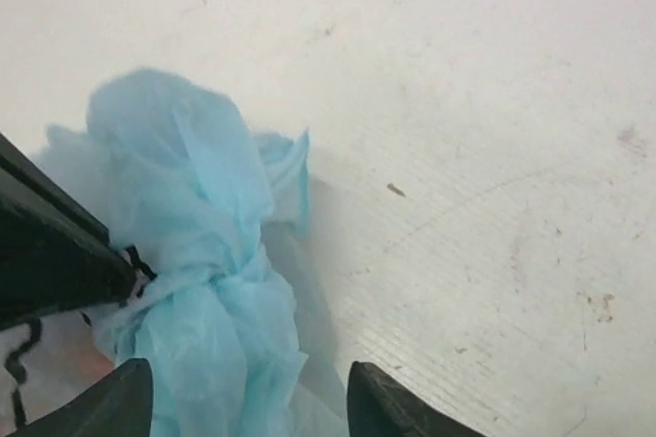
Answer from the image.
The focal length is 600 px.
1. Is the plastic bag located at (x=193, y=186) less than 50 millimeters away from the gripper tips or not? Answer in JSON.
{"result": false}
